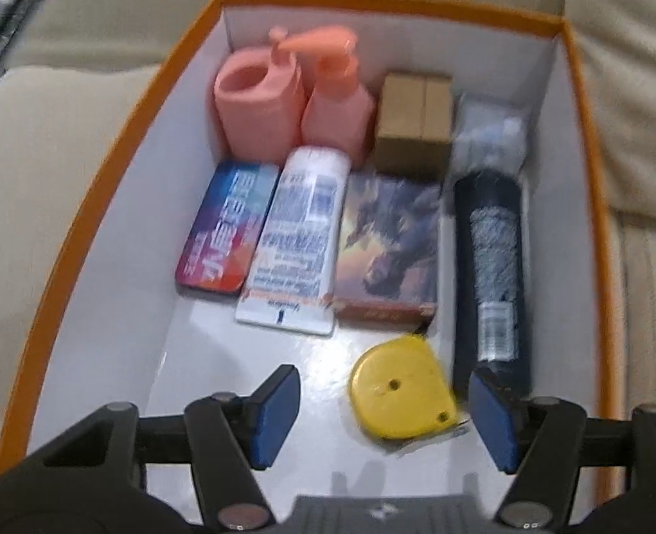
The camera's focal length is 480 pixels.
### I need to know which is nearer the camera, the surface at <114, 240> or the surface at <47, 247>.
The surface at <114, 240> sits closer.

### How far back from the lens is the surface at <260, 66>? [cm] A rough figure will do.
It's about 29 cm away.

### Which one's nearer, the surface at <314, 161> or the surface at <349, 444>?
The surface at <349, 444> sits closer.

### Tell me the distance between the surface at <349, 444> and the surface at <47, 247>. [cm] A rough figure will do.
I'd say 25 cm.

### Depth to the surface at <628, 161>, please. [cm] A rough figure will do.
The depth is 28 cm.

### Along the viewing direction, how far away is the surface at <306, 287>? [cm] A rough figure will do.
Estimated at 27 cm.

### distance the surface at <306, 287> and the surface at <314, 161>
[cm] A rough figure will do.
Looks like 8 cm.

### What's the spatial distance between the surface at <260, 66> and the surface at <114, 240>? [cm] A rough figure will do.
~14 cm

